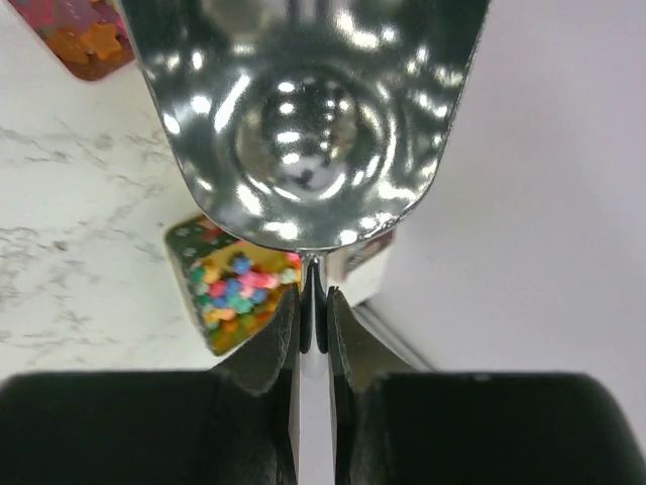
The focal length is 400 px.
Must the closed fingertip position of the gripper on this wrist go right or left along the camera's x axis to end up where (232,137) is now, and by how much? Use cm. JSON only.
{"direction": "left", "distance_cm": 2.2}

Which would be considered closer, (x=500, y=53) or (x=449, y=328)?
(x=500, y=53)

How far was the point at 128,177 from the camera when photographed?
32.5 cm

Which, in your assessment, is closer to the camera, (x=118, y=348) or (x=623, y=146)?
(x=623, y=146)

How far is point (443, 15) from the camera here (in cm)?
9.0

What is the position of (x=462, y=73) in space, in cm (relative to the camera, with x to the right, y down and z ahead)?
(3.5, -4.2, 9.6)

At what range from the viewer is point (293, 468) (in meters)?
0.072

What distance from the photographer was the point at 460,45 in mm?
93

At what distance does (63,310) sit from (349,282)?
17.41 inches

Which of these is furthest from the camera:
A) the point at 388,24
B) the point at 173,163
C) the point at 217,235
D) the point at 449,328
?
the point at 449,328

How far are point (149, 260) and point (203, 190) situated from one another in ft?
1.021

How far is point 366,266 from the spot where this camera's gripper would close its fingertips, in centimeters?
55.8

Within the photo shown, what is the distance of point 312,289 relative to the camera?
0.411 feet

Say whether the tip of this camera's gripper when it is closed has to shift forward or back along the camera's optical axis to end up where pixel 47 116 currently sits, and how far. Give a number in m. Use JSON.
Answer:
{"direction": "forward", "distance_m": 0.114}

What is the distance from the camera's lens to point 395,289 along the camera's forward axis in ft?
2.480

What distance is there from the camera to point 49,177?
0.285 metres

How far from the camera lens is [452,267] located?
0.618 metres

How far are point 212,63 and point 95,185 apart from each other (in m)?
0.264

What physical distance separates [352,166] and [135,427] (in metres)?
0.090

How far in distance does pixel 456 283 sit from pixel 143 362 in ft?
1.511

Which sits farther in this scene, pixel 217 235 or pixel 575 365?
pixel 575 365

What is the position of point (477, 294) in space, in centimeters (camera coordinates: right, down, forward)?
(23.7, 7.7, 59.4)

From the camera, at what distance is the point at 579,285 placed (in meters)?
0.462

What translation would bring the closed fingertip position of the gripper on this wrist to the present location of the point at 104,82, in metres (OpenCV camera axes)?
(-0.149, -0.133, 0.123)

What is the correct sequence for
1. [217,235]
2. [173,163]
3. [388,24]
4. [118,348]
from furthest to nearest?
[118,348] > [217,235] > [173,163] > [388,24]

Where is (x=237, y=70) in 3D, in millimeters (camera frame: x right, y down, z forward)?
(-21, -43, 97)

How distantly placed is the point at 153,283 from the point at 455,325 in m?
0.477
